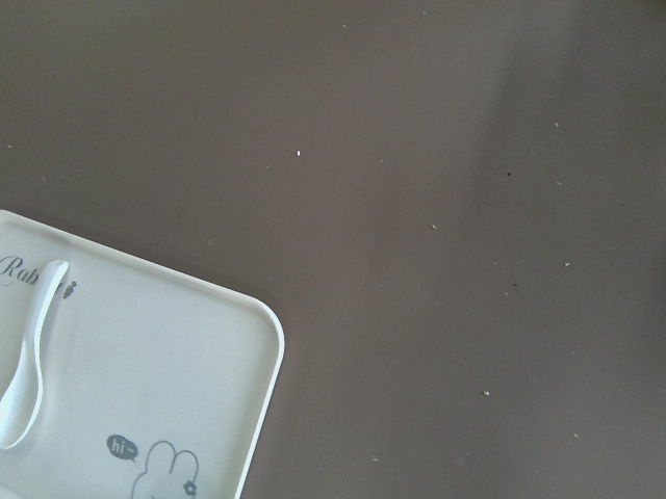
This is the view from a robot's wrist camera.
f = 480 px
Query: Along the viewing direction, how far away is the surface at (x=152, y=206)? Round it.
Result: 15 inches
Query: Which of these two is further from the camera: the surface at (x=26, y=56), the surface at (x=414, y=151)?
Result: the surface at (x=26, y=56)
Query: What's the range from the camera to the surface at (x=468, y=245)? Round it.
Result: 13 inches
Query: How much distance separates the camera from the surface at (x=400, y=181)? Round it.
Result: 13 inches
Query: The surface at (x=497, y=133): more than 30 inches from the lens or not? Answer yes or no.
Result: no
